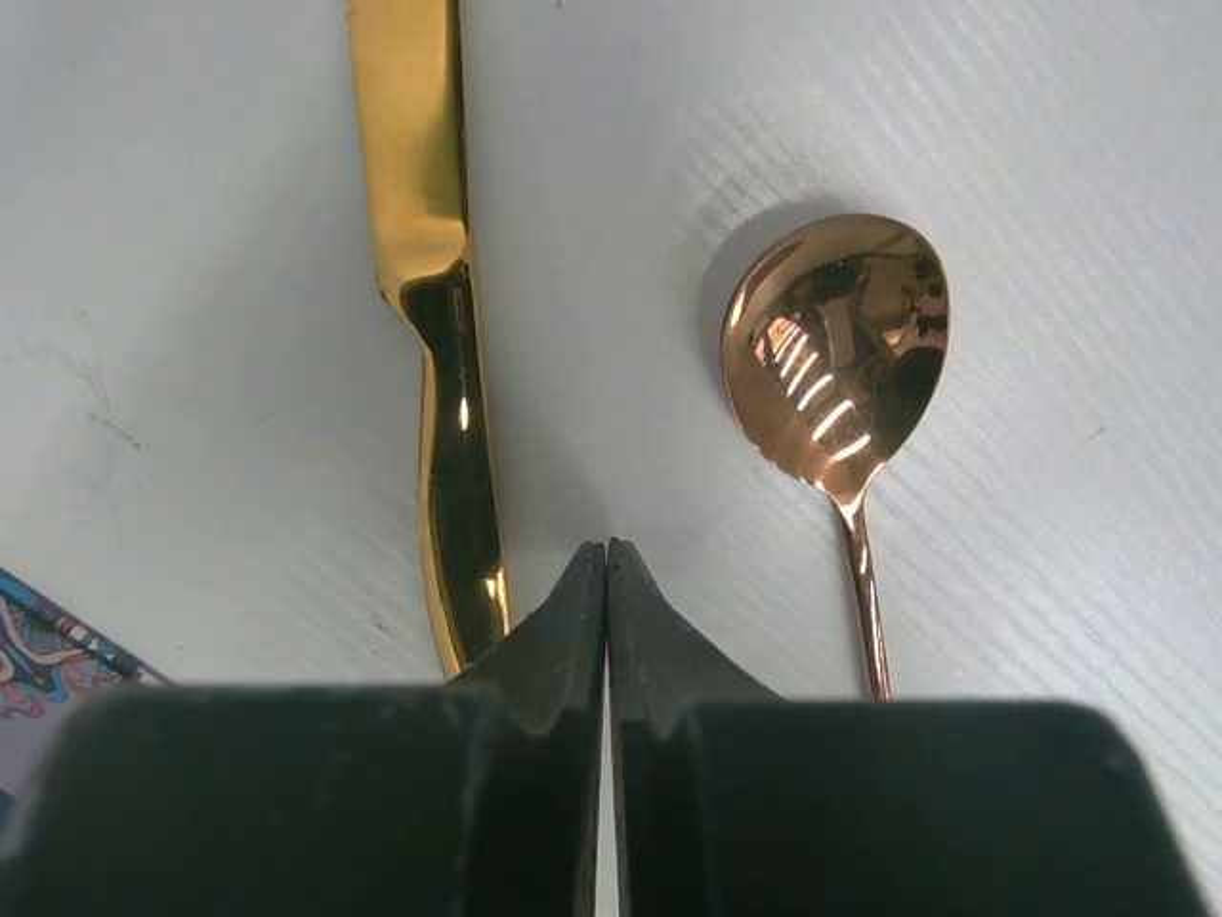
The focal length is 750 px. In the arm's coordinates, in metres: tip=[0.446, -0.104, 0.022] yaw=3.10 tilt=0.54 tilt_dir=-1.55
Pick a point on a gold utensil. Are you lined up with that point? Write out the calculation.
Gold utensil: at (833, 335)
Where the gripper would land: (607, 542)
Error right in the image ≈ 0.037 m
Error up in the image ≈ 0.048 m
Image right, in the arm's axes = (cos(yaw), sin(yaw)) = (cos(3.10), sin(3.10)) = (-0.999, 0.042)
Image up, in the arm's axes = (-sin(yaw), cos(yaw)) = (-0.042, -0.999)
Move = error right · image right + error up · image up = 0.037 · (-0.999, 0.042) + 0.048 · (-0.042, -0.999) = (-0.039, -0.046) m
Goal = tip + move = (0.446, -0.104) + (-0.039, -0.046) = (0.407, -0.150) m
Length of the move = √((-0.039)² + (-0.046)²) = 0.060 m
Lined up (within 0.02 m)? 0.060 ≥ 0.02, so no
